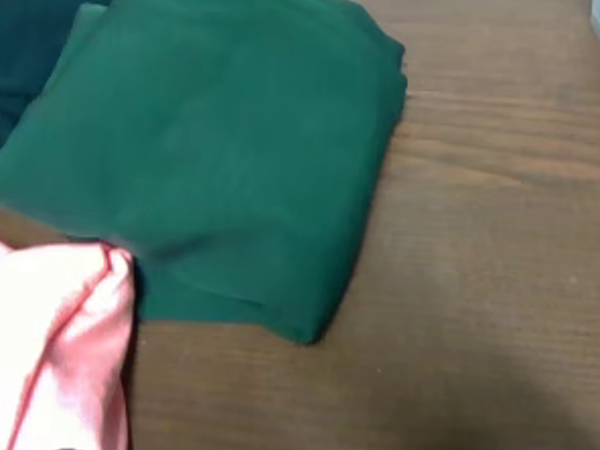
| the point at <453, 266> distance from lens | 27.3 cm |
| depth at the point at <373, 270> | 27.6 cm |
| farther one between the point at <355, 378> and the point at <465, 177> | The point at <465, 177> |
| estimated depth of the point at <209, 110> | 25.6 cm |
